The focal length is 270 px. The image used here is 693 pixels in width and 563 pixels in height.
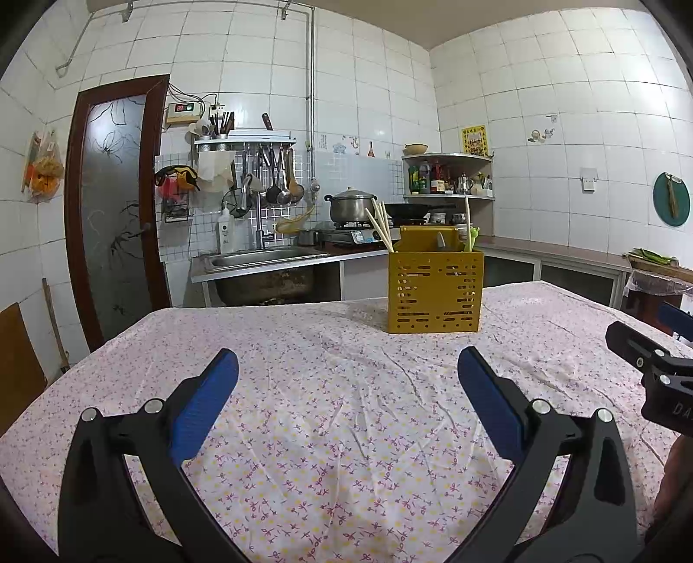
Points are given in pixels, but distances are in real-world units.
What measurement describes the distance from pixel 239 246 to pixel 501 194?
76.29 inches

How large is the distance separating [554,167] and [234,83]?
2.200 metres

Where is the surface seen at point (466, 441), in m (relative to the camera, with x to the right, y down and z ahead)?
(0.104, 0.143, 0.182)

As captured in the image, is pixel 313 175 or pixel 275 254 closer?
pixel 275 254

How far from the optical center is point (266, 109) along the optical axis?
135.6 cm

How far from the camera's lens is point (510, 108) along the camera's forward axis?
4.957 ft

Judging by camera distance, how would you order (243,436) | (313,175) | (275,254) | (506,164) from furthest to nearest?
(506,164)
(313,175)
(275,254)
(243,436)

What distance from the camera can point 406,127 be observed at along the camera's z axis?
76.76 inches

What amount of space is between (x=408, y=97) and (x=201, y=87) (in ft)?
5.469

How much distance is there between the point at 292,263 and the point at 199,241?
2.264 ft

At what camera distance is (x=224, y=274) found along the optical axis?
88.3 centimetres

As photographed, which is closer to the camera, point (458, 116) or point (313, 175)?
point (313, 175)

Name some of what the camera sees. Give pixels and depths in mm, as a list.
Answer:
- table (302, 433): 210 mm

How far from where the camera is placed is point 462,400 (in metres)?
0.239

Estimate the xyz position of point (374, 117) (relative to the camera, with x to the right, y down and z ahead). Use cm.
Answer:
(21.5, -120.5, 176.9)

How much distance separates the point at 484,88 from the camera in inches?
64.16

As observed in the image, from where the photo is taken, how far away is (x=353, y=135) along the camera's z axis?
170.5cm

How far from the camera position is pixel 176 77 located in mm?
994
